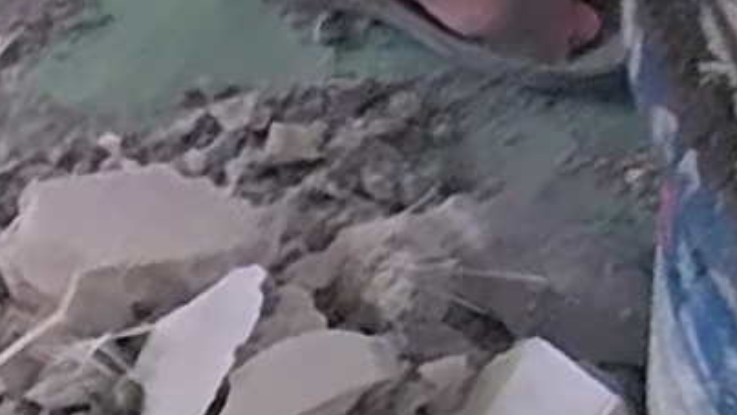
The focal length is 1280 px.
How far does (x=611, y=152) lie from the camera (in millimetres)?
646

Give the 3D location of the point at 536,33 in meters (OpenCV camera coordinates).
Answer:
(0.088, -0.090, 0.665)

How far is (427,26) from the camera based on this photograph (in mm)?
701

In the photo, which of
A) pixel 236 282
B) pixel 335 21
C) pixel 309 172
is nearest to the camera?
pixel 236 282

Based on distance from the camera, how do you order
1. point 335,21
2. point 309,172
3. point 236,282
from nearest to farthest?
point 236,282
point 309,172
point 335,21

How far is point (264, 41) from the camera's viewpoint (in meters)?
0.74

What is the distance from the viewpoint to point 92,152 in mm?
690

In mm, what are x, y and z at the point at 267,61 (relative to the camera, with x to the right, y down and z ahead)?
(-56, -82, 725)

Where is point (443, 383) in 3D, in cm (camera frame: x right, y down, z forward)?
(3.2, 7.6, 55.0)

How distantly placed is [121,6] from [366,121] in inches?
6.76

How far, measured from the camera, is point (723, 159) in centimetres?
26.4

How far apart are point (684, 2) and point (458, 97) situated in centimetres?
40.4

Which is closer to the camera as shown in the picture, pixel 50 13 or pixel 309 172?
pixel 309 172

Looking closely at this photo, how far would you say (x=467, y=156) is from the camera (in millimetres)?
676

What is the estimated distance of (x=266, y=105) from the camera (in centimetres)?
69.1

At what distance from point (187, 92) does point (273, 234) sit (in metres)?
0.17

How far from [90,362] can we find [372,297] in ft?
0.40

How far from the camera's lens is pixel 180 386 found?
535 mm

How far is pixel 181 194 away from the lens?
58.4 cm

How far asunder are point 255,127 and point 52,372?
0.18m

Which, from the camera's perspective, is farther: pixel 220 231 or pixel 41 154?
pixel 41 154

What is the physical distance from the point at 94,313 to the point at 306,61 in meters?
0.22

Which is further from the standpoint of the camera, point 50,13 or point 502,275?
point 50,13
